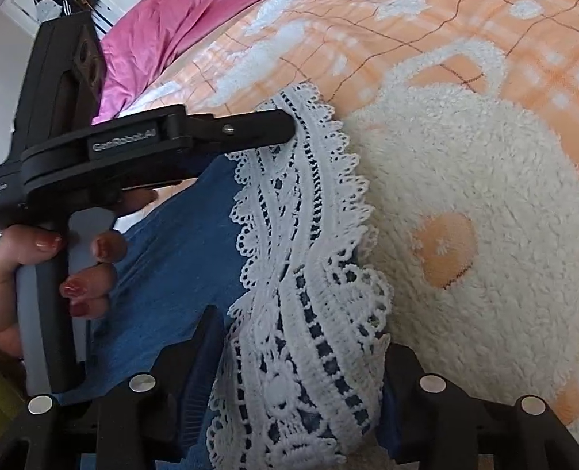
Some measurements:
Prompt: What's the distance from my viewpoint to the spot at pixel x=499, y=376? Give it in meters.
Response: About 0.083 m from the camera.

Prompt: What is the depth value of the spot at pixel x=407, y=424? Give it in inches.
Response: The camera is 2.6 in from the spot at pixel x=407, y=424.

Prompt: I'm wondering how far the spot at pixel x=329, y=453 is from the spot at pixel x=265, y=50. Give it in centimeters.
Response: roughly 38.4 cm

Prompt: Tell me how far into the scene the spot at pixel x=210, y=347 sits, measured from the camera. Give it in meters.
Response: 0.098 m, roughly.

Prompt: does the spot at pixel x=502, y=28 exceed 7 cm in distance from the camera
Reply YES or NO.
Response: YES

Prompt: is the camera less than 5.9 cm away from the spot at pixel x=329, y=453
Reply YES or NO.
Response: NO

